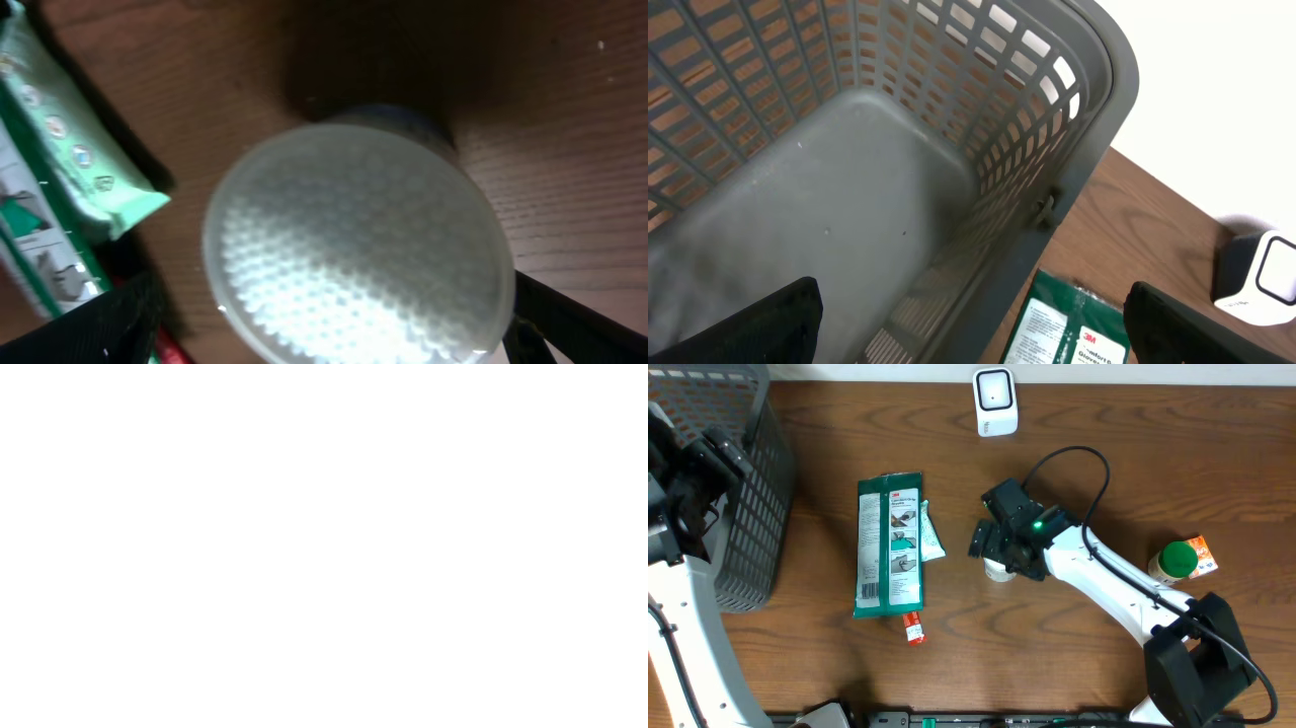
Tell me how far into the scene the surface at [98, 201] sits, measured from the camera. Round it.
18 cm

If you measured straight from the surface at [186, 14] to the surface at [294, 176] with a ruler, what would you get? Round it.
13 cm

Tell me how far into the scene the white tub at [354, 242] sits, measured from the camera. Round it.
8 cm

Next, the distance between the white tub at [354, 242] and the surface at [58, 17]. Round it.
21 cm

Let me know the depth of the surface at [235, 305]. Round it.
9 cm

What's the distance from my viewpoint to the surface at [278, 333]? Round it.
9 cm

the depth at the surface at [186, 14]? Round it.
16 cm

Say the depth of the surface at [294, 176]. Round it.
8 cm

